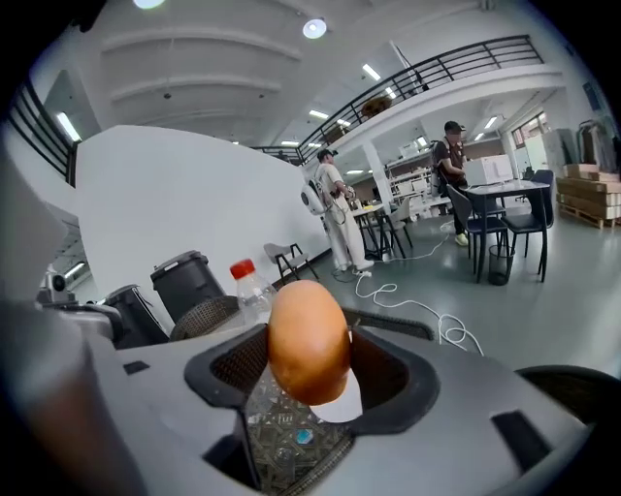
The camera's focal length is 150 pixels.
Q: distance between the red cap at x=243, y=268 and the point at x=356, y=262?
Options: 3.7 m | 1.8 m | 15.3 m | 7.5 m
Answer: 1.8 m
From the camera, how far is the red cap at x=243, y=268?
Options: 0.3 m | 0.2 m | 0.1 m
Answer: 0.2 m
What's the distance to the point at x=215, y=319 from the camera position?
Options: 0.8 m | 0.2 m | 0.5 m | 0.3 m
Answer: 0.8 m
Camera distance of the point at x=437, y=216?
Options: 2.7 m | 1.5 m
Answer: 2.7 m
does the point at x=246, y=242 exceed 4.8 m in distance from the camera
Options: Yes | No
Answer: No
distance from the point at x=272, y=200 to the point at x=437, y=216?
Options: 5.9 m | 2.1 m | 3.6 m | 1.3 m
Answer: 3.6 m
